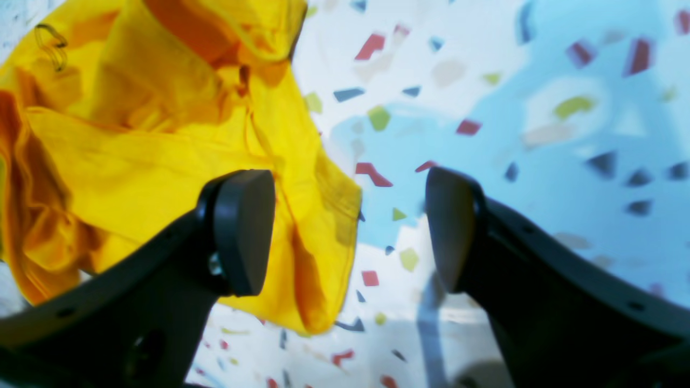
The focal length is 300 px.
how much deeper in the frame is the point at [239, 328] than the point at [180, 242]
Measure in cm. Use a full sentence. Answer: Subtracting the depth of the point at [180, 242] from that of the point at [239, 328] gives 13.3 centimetres.
What is the distance between the camera and the point at [466, 265], in cm? Use a full sentence. Answer: In this image, the depth of the point at [466, 265] is roughly 8.0 centimetres.
Tell me the distance between the point at [172, 267] and the point at [295, 333]. Measure in cm. Use a full sentence. Answer: The actual distance between the point at [172, 267] and the point at [295, 333] is close to 13.4 centimetres.
how far away is the point at [295, 333] from the camera in this shot
Measure in cm. Use a full sentence. Answer: As far as I can tell, the point at [295, 333] is 18.2 centimetres from the camera.
Find the depth of the point at [172, 267]. Measure in cm. Use a full sentence. Answer: The point at [172, 267] sits 6.7 centimetres from the camera.
Quick one: depth of the point at [468, 236], in cm? Use a full sentence. Answer: The point at [468, 236] sits 7.8 centimetres from the camera.
